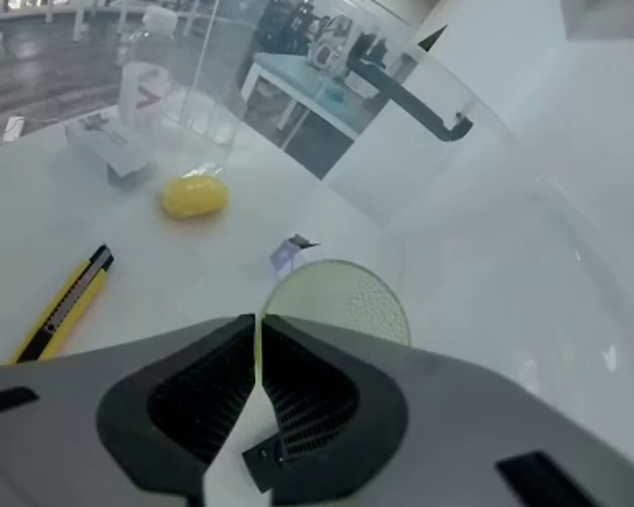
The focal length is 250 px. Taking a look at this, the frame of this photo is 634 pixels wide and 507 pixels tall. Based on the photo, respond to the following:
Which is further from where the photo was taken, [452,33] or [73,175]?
[452,33]

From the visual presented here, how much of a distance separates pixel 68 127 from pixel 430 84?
45.7 cm

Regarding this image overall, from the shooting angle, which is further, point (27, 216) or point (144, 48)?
point (144, 48)

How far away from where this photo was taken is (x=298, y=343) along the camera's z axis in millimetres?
92

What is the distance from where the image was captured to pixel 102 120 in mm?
221

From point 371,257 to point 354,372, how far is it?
1.334 feet

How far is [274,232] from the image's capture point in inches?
14.18

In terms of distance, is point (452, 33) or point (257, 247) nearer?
point (257, 247)

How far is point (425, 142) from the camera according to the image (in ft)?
1.074

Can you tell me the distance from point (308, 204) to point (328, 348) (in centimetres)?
37.5

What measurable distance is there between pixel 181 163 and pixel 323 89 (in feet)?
0.778

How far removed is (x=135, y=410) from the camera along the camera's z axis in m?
0.045

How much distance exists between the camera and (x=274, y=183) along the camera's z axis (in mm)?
421

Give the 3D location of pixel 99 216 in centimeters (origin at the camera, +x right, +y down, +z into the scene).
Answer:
(-23.6, -3.2, 20.9)

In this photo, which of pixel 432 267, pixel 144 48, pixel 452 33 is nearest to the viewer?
pixel 144 48

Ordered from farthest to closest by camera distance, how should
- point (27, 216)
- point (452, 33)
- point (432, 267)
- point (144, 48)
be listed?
point (452, 33) > point (432, 267) > point (144, 48) > point (27, 216)

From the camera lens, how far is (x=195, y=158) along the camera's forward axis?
0.340 meters

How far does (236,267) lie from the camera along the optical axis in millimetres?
292

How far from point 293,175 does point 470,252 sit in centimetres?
33.0

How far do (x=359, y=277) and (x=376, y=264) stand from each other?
339mm

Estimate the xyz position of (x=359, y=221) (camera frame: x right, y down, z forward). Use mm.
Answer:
(88, -64, 514)

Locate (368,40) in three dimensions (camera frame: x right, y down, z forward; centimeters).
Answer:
(7.2, -23.9, 22.9)

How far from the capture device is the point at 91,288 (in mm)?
169
